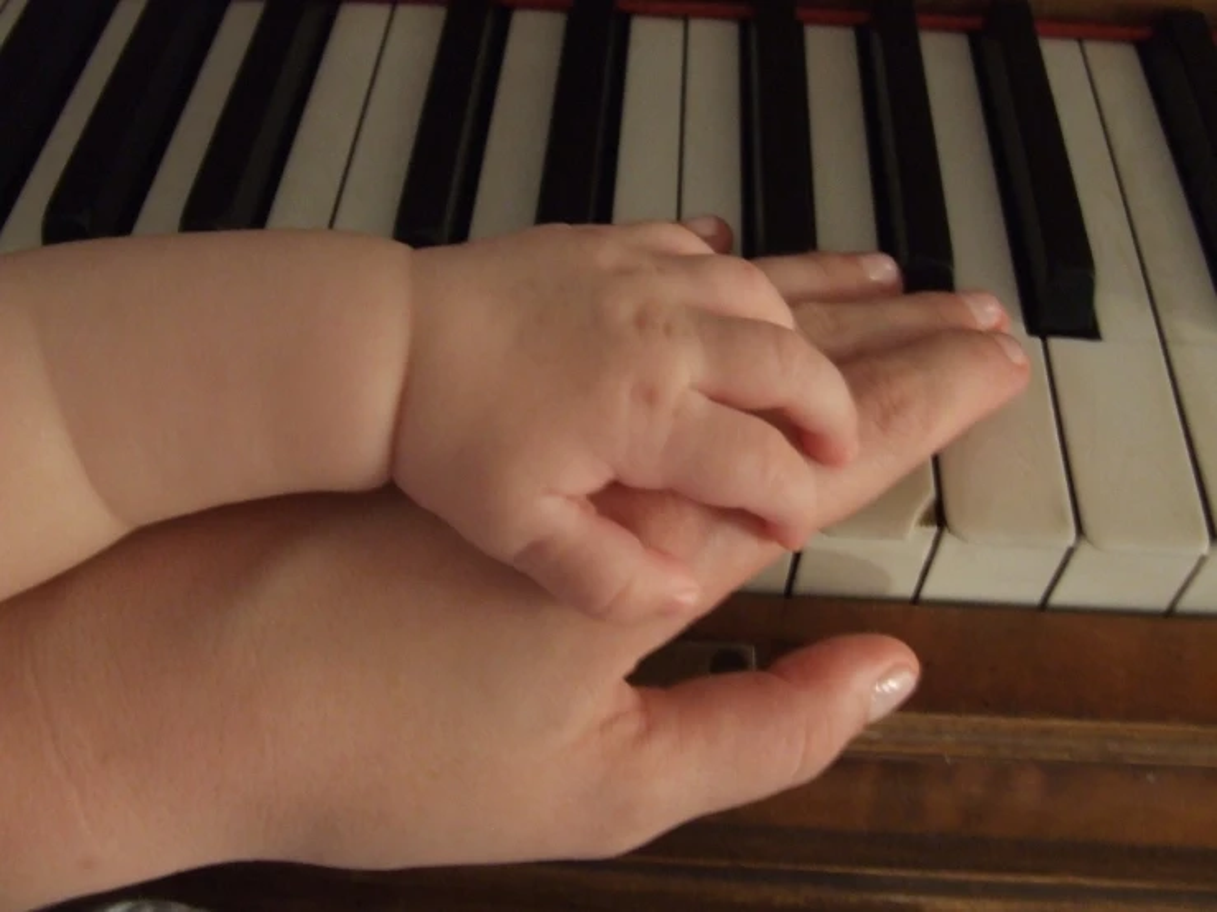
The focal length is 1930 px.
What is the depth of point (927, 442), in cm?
36.1
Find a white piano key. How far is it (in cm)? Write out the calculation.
Location: (1023, 433)
Edge pixels: (959, 38), (1013, 601)
Span in pixels = sqrt((1013 - 959)^2 + (601 - 38)^2) = 566 px
Actual span: about 10.8 cm
Depth = focal length * actual span / span in pixels = 1930 * 10.8 / 566 = 36.8 cm
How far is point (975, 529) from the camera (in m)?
0.355
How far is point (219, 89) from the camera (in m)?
0.444
